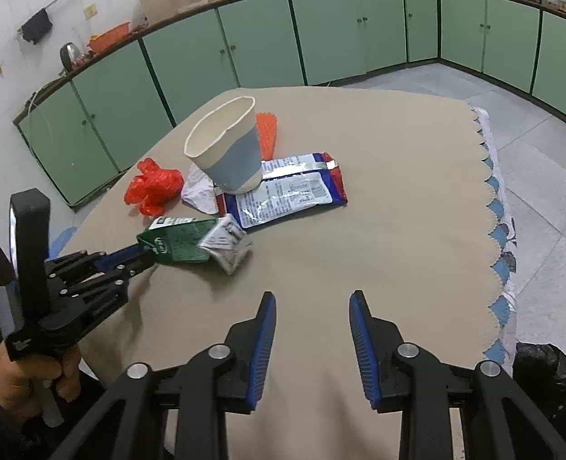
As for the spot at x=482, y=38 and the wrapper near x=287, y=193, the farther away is the spot at x=482, y=38.
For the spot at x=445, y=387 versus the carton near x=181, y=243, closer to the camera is the spot at x=445, y=387.
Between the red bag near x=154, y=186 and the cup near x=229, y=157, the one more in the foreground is the cup.
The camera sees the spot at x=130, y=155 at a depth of 149.0 cm.
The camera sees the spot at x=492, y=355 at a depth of 13.9 cm.
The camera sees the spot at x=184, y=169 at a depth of 39.2 cm.
